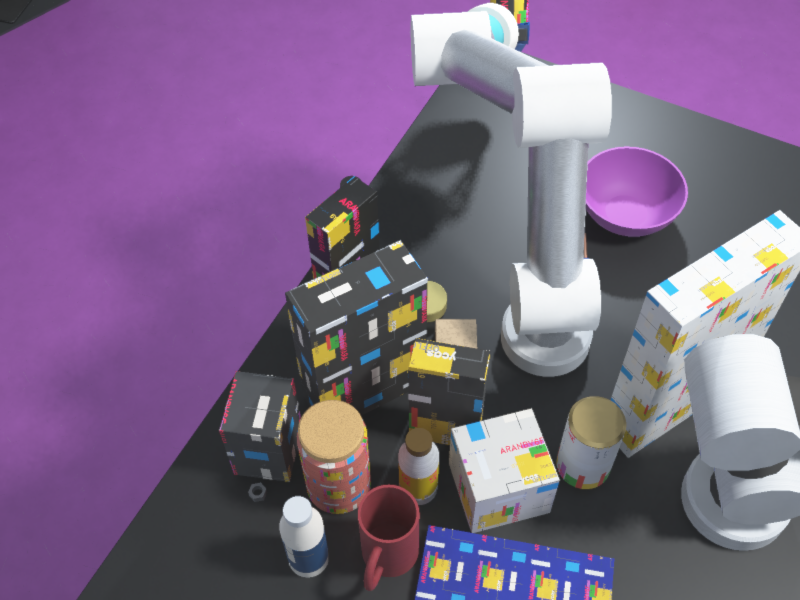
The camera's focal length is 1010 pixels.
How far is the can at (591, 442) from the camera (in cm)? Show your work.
Actual size ≈ 6.3 cm
Endpoints: (564, 434), (617, 451)
Apparent size = √((617 − 564)² + (451 − 434)²) = 56 px
Distance from the camera = focal length × actual size ÷ apparent size = 1010 × 6.3 ÷ 56 = 113.6 cm
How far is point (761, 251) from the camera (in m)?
1.055
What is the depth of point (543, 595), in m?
1.145
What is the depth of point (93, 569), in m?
1.852
